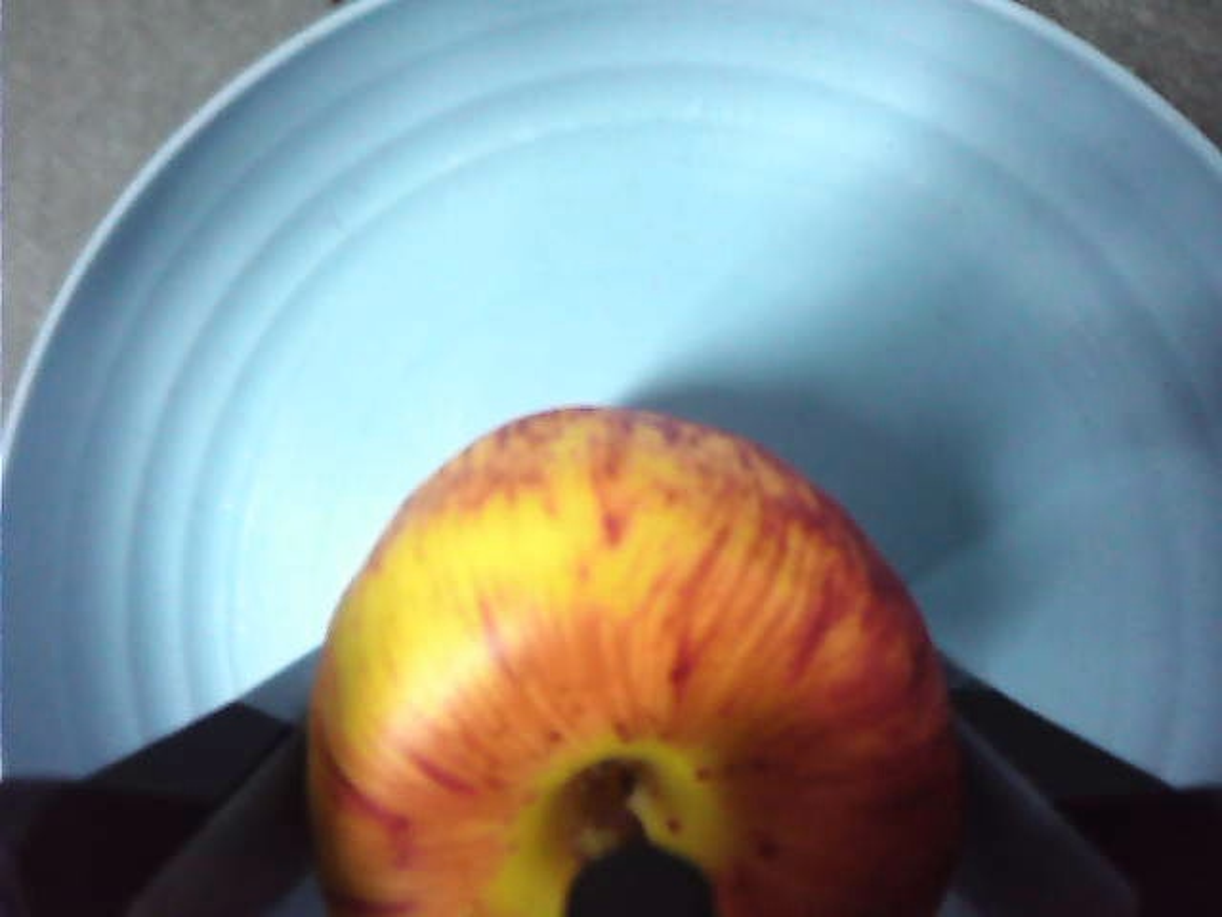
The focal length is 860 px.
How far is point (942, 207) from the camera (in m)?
0.126
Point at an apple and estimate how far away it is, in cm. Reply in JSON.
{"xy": [631, 669], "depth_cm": 8.0}
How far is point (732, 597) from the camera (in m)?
0.082
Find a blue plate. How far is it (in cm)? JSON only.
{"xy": [289, 344], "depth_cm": 14.4}
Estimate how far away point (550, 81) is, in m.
0.129
